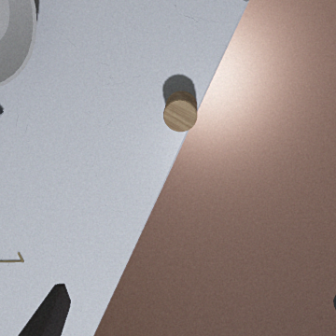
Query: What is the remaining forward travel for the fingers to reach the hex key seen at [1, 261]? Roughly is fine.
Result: 21 centimeters
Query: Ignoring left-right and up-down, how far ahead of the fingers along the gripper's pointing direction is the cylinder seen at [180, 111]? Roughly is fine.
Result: 18 centimeters
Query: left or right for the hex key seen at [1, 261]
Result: left
